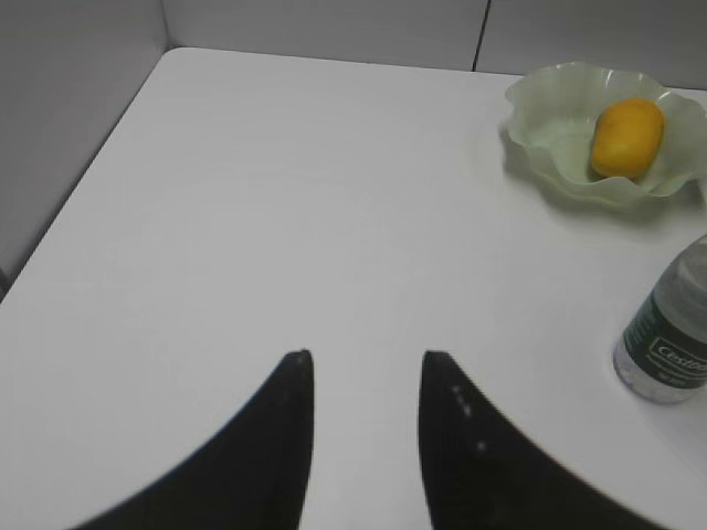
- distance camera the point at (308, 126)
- Approximately 59.6 centimeters
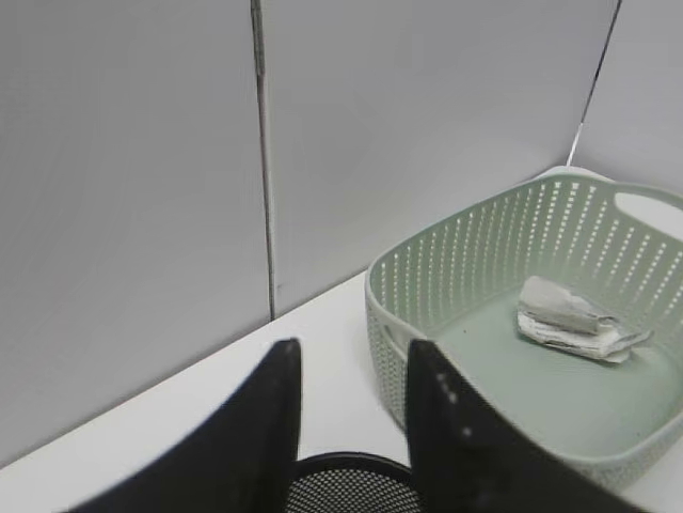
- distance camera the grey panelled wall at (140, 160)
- Approximately 24.4 centimeters
